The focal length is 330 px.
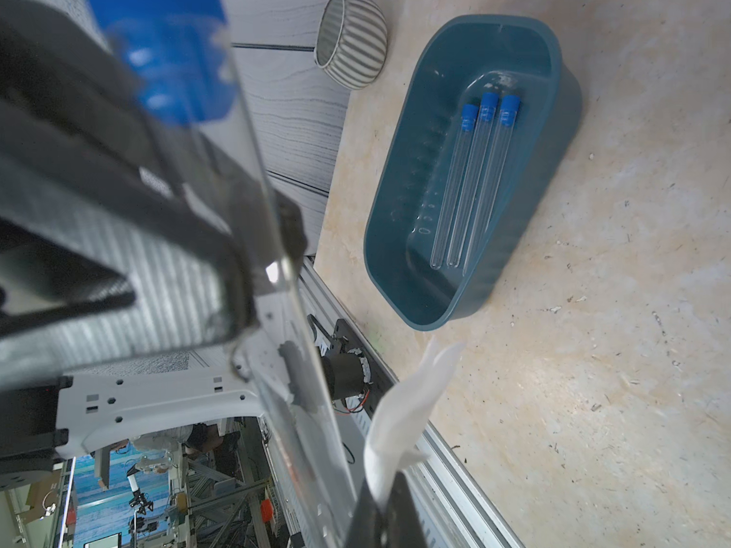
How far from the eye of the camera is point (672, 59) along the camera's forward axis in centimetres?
20.6

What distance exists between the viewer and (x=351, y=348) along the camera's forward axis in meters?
0.509

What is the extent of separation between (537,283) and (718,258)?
112mm

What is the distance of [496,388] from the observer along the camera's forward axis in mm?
304

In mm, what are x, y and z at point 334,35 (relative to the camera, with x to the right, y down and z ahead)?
(-39, -294, 455)

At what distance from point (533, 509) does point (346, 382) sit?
25.6 centimetres

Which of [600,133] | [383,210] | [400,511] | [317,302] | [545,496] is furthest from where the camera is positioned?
[317,302]

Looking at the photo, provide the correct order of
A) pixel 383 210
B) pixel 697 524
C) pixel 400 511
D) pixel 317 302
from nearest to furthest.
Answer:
1. pixel 400 511
2. pixel 697 524
3. pixel 383 210
4. pixel 317 302

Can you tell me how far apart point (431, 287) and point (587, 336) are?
0.538 feet

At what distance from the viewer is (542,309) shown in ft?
0.884

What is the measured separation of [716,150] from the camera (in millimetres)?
186

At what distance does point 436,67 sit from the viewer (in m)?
0.314

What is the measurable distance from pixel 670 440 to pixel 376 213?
1.016 ft

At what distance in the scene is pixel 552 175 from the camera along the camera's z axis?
0.262 metres

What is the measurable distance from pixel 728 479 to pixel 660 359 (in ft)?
0.227

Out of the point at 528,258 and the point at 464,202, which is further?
the point at 464,202

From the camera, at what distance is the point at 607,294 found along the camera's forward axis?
22.9 centimetres

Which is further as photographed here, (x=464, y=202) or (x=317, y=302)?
(x=317, y=302)

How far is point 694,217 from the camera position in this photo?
0.193m

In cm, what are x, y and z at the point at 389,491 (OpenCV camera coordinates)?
(0.6, 5.2, 8.0)

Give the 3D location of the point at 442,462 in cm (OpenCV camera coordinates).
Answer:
(9.0, 20.3, 35.8)

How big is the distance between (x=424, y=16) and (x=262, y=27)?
0.232 m

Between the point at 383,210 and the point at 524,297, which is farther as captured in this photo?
the point at 383,210
